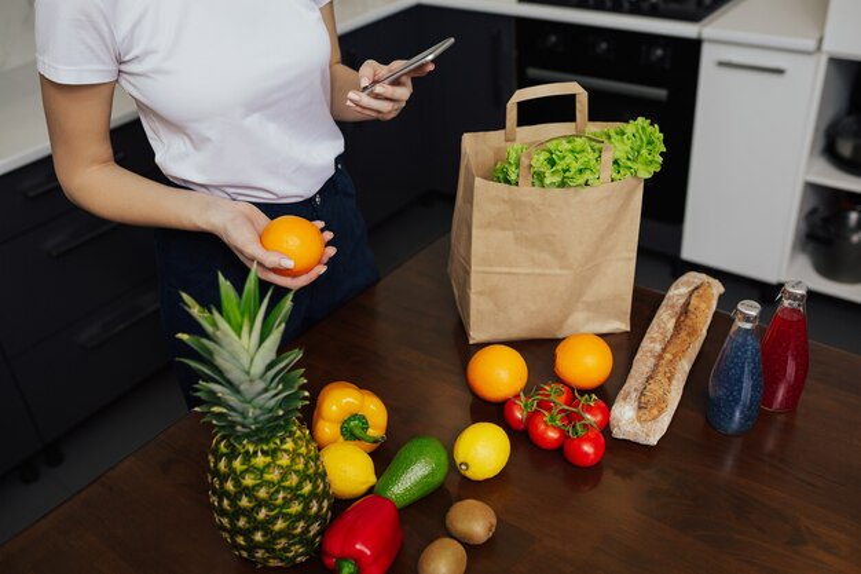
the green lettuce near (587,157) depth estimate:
170 centimeters
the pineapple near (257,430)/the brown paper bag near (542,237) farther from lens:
The brown paper bag
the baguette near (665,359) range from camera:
172 centimeters
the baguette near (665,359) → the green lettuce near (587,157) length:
29 centimeters
